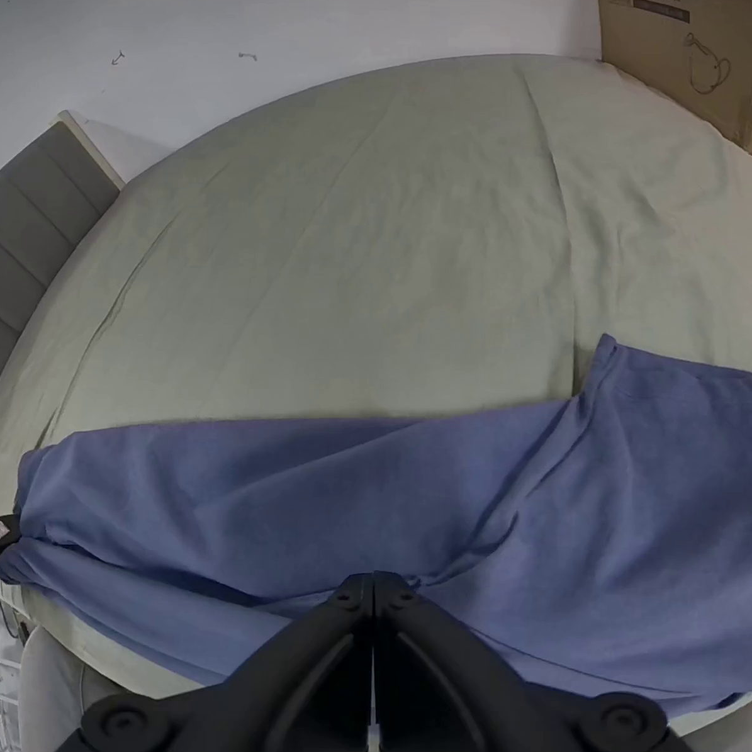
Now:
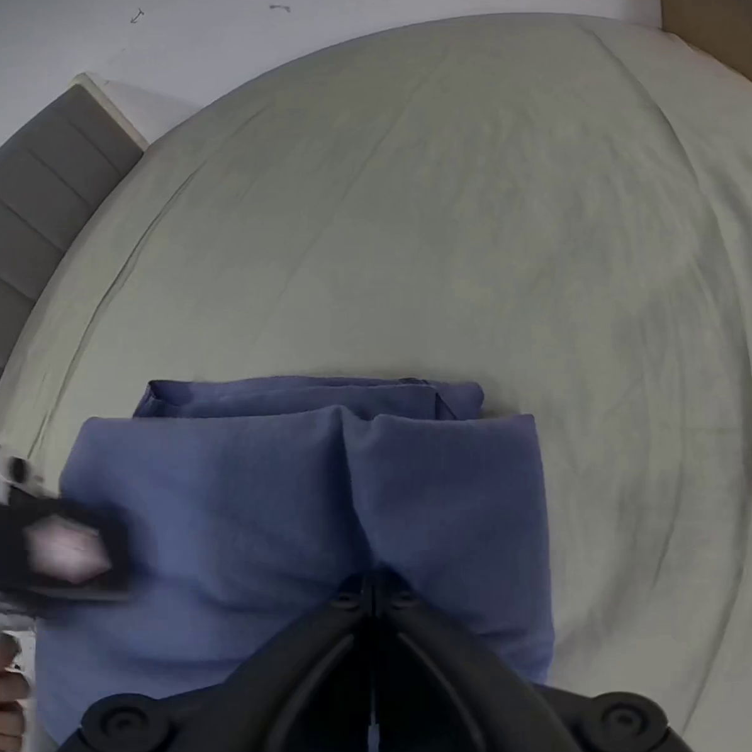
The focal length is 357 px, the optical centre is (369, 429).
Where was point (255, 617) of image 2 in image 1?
[222, 550]
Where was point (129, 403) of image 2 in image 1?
[126, 414]
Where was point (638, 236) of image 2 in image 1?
[501, 270]
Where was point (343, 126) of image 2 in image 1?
[294, 187]
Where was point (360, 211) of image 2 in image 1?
[300, 266]
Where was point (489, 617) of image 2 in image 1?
[373, 532]
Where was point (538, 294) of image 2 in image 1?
[415, 322]
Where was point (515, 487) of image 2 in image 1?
[389, 448]
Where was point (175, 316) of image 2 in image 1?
[161, 347]
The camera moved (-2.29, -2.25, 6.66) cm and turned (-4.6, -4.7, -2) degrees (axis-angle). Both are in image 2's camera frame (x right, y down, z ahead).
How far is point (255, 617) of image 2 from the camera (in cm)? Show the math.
In image 1: (222, 550)
Lens distortion: too large to triangulate
Depth by eye ≈ 11.8 cm
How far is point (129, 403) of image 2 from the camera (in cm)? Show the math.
In image 1: (126, 414)
Lens distortion: too large to triangulate
Depth by eye ≈ 20.0 cm
